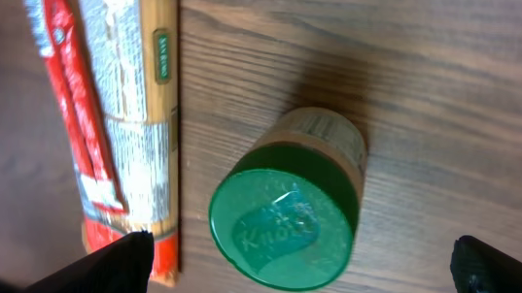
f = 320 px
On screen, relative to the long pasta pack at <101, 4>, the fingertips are lower.
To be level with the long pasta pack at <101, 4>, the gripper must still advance 11 centimeters.
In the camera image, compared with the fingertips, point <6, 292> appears lower.
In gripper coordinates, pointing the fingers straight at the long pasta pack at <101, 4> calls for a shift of 11 centimeters left and 7 centimeters up.
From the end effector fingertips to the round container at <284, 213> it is 4 centimeters.
